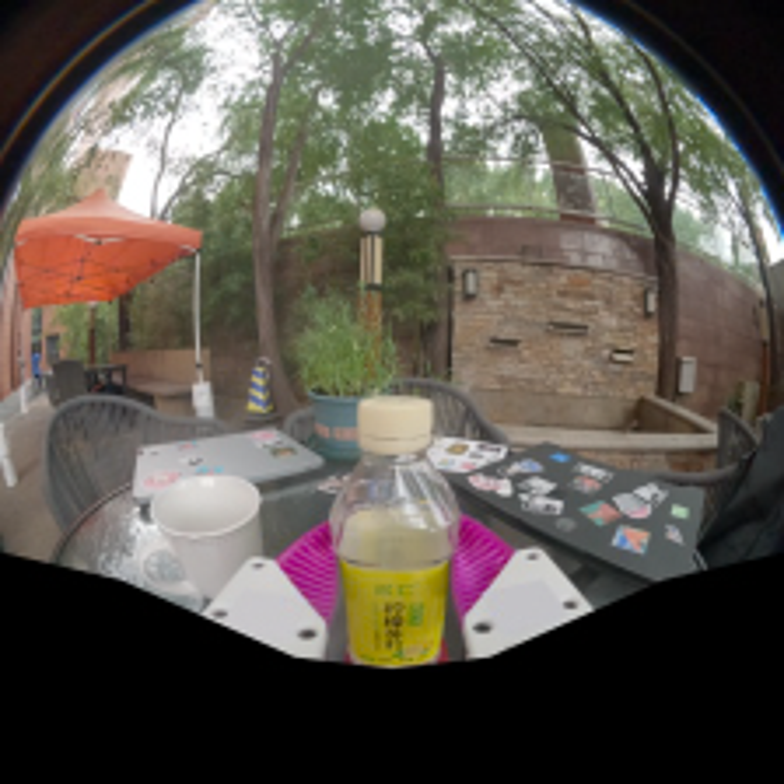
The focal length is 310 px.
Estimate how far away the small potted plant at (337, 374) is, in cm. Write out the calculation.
Physical size ≈ 16.8 cm
Edges: (299, 374), (393, 374)
Size in the image = 393 - 299 = 94 px
Depth = focal length · physical size / size in the image = 310 · 16.8 / 94 = 55.4 cm
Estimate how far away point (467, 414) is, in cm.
100.8
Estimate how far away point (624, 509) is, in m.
0.28
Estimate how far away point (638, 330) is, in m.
2.59
